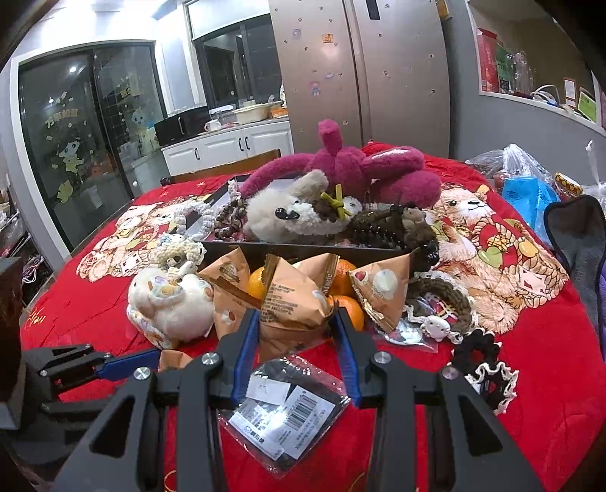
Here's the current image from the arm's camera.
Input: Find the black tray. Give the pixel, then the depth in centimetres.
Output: [303, 249], 21.1 centimetres
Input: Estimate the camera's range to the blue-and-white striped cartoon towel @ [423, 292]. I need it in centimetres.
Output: This photo doesn't show any blue-and-white striped cartoon towel.
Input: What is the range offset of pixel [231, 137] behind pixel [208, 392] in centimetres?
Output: The gap is 157.4 centimetres.
